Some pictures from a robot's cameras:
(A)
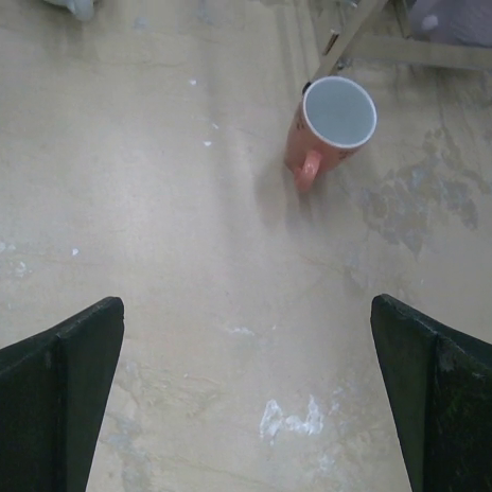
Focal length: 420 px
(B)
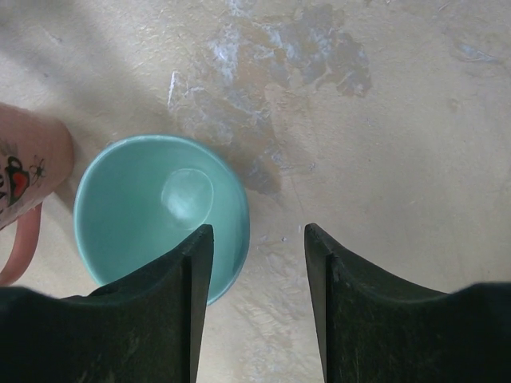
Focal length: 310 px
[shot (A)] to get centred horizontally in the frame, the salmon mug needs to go left.
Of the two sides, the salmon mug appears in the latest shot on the left.
